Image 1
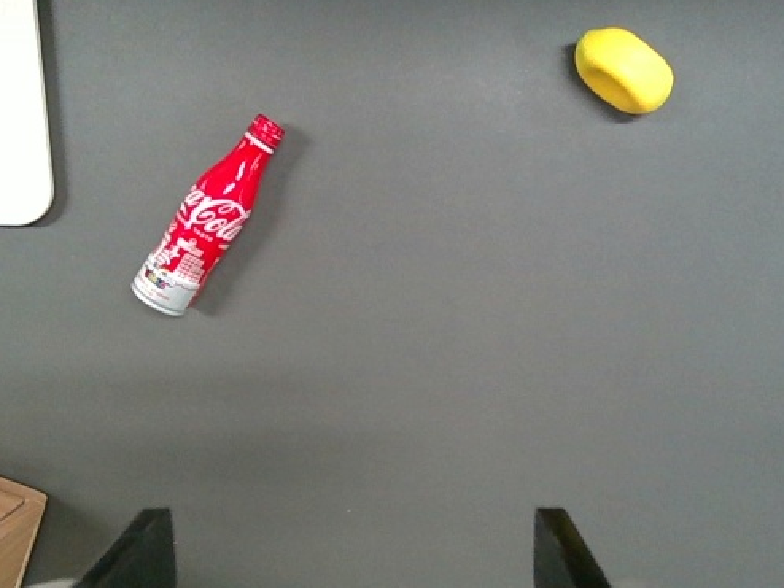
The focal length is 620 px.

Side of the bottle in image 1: left.
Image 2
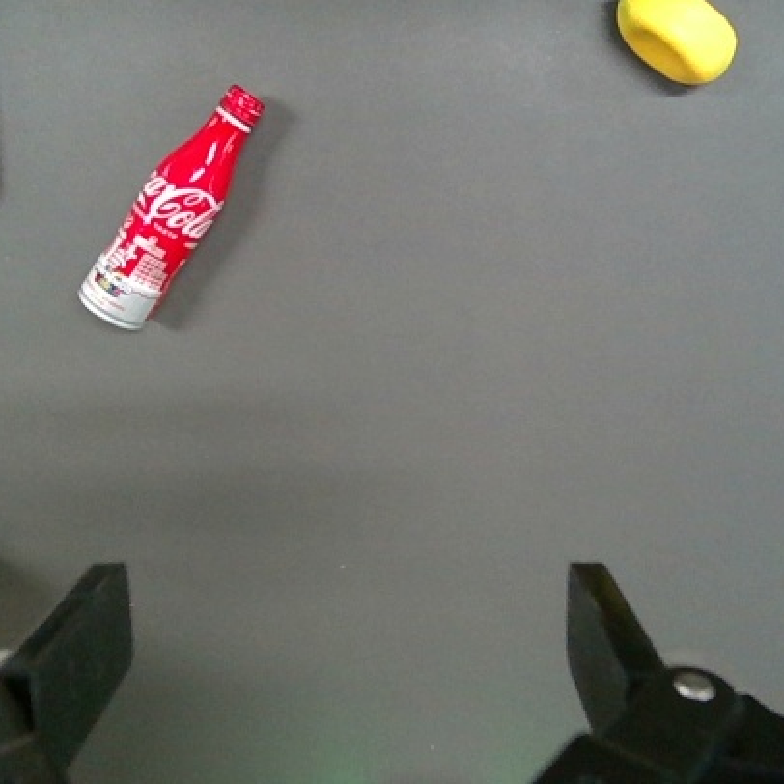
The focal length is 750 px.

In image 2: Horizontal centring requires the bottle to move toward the right.
